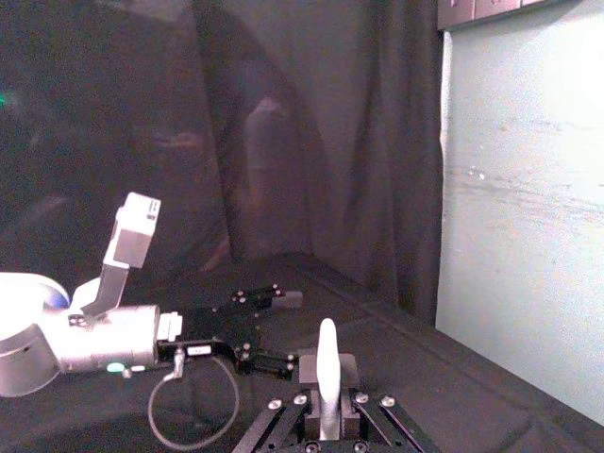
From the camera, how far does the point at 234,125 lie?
0.767 meters

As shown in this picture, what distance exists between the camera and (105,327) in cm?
33.3

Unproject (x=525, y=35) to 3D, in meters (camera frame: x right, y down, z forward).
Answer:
(0.399, -0.342, 0.656)

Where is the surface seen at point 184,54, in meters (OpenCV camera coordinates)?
(-0.219, -0.326, 0.694)

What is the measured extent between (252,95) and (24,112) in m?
0.406

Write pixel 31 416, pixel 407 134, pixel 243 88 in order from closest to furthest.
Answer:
pixel 31 416 → pixel 243 88 → pixel 407 134

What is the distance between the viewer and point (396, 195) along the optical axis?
873 millimetres

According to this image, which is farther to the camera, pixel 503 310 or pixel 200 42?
pixel 503 310

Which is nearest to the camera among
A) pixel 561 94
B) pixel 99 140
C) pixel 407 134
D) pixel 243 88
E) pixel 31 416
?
pixel 31 416

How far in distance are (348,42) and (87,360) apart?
2.389ft

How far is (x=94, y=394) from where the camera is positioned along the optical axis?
465 millimetres

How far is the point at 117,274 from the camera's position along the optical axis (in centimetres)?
28.9

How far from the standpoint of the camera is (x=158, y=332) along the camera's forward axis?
13.85 inches

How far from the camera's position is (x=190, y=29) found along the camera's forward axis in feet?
2.249

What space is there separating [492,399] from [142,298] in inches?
24.29

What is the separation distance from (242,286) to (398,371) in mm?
371

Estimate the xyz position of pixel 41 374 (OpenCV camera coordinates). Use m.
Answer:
(-0.232, 0.131, 0.328)

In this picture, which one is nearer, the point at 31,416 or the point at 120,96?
the point at 31,416

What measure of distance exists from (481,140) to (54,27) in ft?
2.688

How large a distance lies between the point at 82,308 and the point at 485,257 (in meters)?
0.768

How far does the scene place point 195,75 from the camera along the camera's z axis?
2.334 ft

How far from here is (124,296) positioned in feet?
2.455

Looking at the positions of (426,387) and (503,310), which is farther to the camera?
(503,310)
